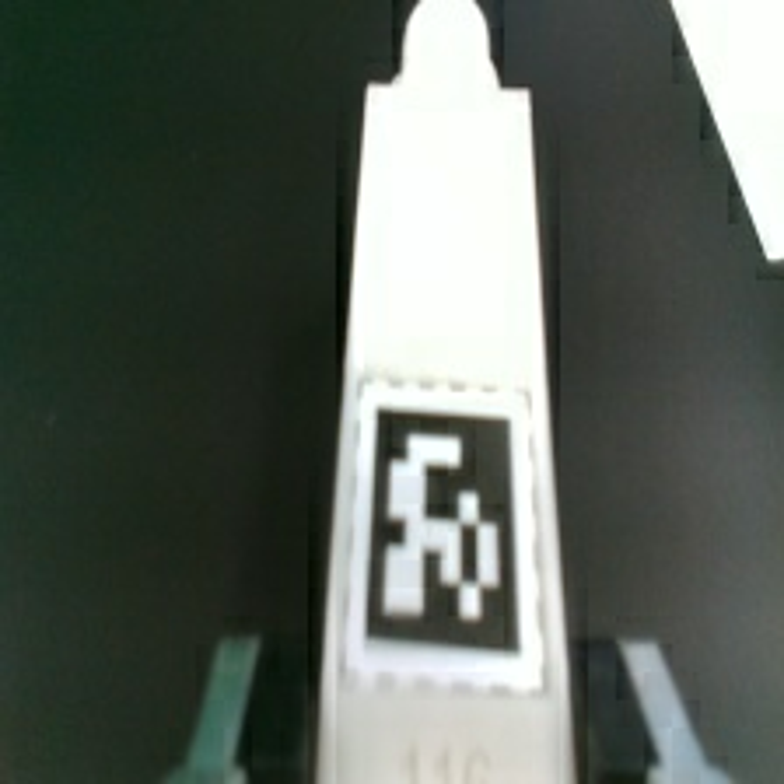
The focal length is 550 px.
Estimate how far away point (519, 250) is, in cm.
9.0
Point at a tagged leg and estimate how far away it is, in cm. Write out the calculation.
Position in the image: (449, 386)
Edge pixels: (344, 392), (547, 392)
Apparent size = 547 - 344 = 203 px
Real size ≈ 3.0 cm
Distance = focal length * real size / apparent size = 550 * 3.0 / 203 = 8.1 cm
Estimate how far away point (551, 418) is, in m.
0.12
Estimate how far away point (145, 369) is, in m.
0.12
